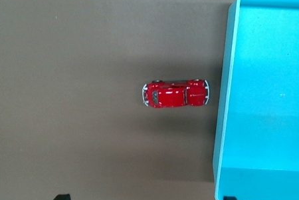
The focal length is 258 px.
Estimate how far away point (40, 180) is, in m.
0.53
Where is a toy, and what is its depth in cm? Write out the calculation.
Location: (174, 94)
Edge pixels: (142, 95), (209, 93)
Size in the image = sqrt((209 - 142)**2 + (95 - 93)**2) = 67 px
True size ~ 11.8 cm
Depth = focal length * true size / size in the image = 258 * 11.8 / 67 = 45.4 cm
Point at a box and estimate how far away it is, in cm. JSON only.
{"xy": [284, 115], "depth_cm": 47.3}
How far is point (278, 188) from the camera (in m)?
0.45
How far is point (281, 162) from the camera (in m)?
0.50
